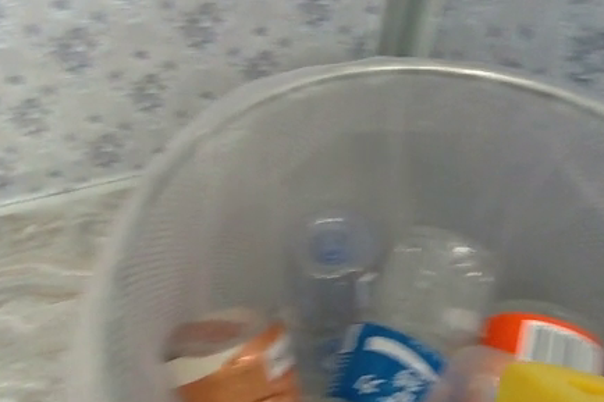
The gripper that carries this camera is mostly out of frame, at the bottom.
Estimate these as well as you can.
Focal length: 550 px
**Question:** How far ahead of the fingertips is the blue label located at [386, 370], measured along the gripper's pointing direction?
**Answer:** Still 145 mm.

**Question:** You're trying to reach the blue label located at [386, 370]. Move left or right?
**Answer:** Confirmed: right.

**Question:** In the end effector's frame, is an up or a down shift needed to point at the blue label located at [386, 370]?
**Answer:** It's down.

